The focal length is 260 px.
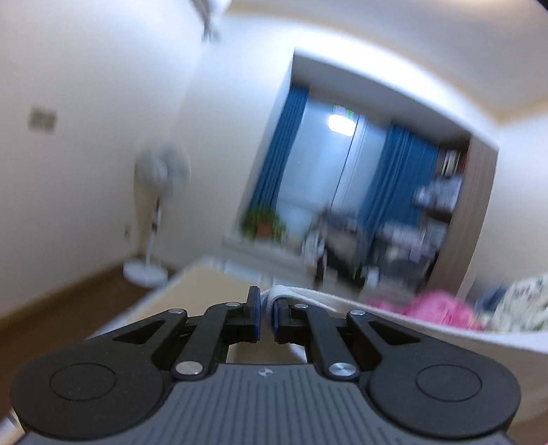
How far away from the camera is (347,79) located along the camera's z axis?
2167 mm

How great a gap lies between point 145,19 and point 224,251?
1.92 meters

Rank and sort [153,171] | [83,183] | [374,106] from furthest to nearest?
[374,106] → [153,171] → [83,183]

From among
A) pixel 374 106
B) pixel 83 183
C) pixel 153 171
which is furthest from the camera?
pixel 374 106

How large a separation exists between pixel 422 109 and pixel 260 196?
190.2 cm

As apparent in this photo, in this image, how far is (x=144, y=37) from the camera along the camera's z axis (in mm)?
1221

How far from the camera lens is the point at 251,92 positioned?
6.723 ft

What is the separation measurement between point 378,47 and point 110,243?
287.1 centimetres

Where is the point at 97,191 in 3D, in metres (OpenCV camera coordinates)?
(-1.173, -0.211, 1.443)

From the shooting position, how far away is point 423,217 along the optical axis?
2.66m

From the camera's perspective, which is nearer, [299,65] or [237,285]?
[237,285]

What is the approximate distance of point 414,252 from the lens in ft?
6.95

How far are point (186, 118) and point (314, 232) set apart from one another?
1578 millimetres

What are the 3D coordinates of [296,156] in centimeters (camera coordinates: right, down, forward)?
(24.8, -72.9, 282.7)

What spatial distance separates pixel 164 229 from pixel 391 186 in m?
2.39

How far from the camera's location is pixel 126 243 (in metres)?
1.98

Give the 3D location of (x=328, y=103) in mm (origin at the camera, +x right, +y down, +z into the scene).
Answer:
(630, -1359, 2732)

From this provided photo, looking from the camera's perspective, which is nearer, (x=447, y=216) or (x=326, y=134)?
(x=447, y=216)

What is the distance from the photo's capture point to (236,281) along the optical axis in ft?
4.88

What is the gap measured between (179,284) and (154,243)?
3.950 ft

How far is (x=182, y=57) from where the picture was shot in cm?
173.6

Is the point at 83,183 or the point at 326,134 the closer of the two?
the point at 83,183

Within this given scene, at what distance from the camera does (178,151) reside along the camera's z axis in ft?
5.89
